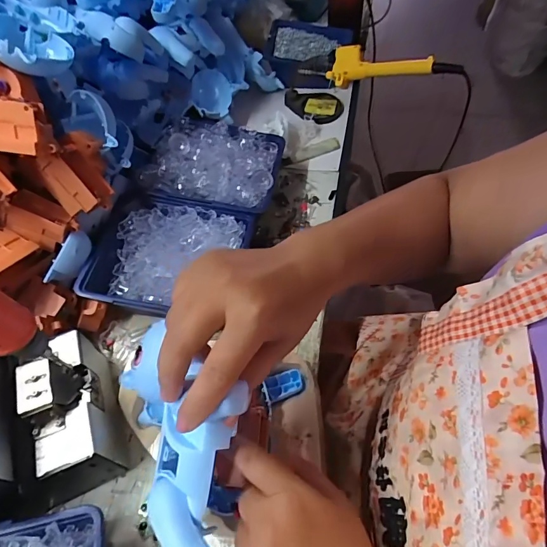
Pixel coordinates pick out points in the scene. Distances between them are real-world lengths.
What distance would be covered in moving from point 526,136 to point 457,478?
5.851 feet

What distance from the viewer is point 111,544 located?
342 mm

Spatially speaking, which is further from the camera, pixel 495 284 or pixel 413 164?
pixel 413 164

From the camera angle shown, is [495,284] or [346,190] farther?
[346,190]

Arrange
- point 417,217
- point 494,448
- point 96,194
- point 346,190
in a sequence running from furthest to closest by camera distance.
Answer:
1. point 346,190
2. point 96,194
3. point 417,217
4. point 494,448

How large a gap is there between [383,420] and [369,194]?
93.7cm

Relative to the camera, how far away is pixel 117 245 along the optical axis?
44.9 centimetres

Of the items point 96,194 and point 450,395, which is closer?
point 450,395

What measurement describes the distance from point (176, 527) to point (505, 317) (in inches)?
9.58

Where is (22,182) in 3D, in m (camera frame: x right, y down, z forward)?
(-0.271, -0.098, 0.422)

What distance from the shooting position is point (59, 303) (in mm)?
412

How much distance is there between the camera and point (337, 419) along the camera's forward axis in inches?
17.10

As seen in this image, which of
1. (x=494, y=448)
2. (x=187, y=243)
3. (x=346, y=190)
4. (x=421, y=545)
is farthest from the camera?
(x=346, y=190)

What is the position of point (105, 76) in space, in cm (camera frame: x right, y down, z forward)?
(-21.4, -25.1, 49.9)

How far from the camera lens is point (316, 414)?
35.7cm

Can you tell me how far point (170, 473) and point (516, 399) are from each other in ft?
0.72

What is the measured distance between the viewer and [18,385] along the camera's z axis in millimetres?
321

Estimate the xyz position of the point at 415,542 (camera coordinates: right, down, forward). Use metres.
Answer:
(0.089, 0.168, 0.244)

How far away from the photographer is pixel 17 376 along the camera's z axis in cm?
32.5

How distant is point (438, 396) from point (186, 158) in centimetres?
37.9

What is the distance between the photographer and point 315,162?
57.2 centimetres

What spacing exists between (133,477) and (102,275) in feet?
0.69

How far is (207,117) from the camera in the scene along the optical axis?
1.894ft
